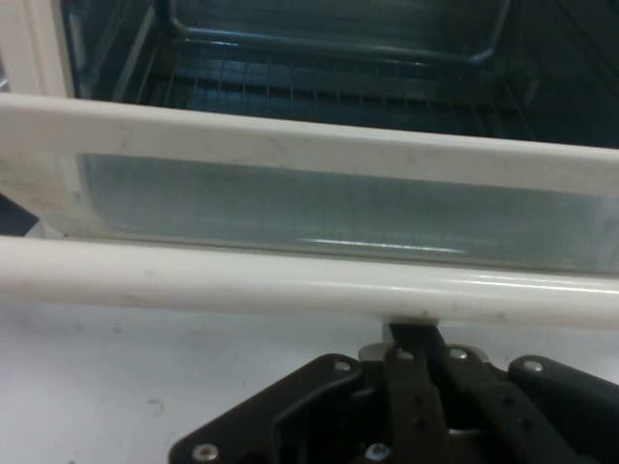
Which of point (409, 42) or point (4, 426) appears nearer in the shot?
point (4, 426)

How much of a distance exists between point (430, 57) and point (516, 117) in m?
0.137

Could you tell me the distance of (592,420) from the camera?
12.5cm

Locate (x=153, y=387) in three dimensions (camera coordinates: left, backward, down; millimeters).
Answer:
(104, -391, 104)

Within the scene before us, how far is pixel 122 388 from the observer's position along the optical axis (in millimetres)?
387

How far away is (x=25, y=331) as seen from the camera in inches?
16.12

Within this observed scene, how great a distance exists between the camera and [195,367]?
405 millimetres

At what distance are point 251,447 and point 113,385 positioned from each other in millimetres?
317

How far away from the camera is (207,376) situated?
1.318ft

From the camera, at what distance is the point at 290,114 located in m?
0.631

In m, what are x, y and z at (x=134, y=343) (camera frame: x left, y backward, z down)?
(0.123, -0.413, 0.079)

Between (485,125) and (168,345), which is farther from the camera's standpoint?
(485,125)

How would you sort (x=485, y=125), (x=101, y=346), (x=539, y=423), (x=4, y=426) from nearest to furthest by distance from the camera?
(x=539, y=423)
(x=4, y=426)
(x=101, y=346)
(x=485, y=125)

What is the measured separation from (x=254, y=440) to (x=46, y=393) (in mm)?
323

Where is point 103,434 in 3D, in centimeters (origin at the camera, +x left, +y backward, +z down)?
(12.7, -36.3, 12.5)

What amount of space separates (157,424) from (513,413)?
309 millimetres

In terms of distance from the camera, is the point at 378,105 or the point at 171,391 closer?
the point at 171,391

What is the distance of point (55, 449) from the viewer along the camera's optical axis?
0.352 m

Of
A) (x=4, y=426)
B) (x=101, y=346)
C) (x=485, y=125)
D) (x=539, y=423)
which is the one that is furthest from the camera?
(x=485, y=125)

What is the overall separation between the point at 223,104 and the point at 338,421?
1.766 ft

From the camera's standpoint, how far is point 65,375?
389 millimetres

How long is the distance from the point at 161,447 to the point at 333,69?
1.587 feet

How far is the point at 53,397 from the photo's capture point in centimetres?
37.6
